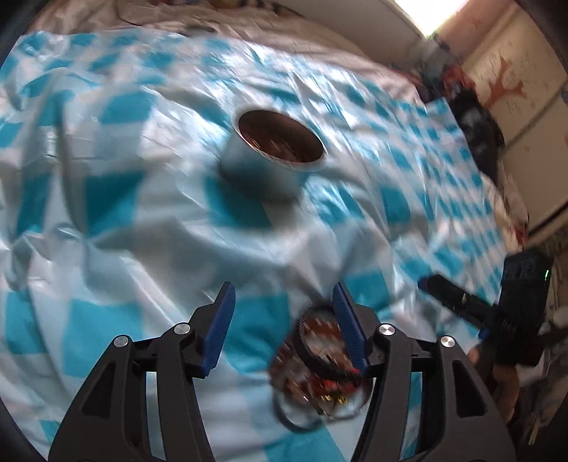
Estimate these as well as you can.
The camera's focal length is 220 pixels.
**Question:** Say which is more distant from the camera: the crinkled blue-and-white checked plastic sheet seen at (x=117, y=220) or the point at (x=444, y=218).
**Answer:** the point at (x=444, y=218)

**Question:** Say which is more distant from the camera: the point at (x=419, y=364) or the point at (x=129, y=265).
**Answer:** the point at (x=129, y=265)

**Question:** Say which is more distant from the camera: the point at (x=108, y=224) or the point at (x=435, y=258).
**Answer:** the point at (x=435, y=258)

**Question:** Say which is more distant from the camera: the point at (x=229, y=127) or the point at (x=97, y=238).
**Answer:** the point at (x=229, y=127)

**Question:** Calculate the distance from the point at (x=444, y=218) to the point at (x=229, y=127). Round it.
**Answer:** around 42 cm

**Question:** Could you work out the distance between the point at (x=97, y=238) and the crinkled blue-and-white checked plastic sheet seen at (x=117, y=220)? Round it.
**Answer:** around 2 cm

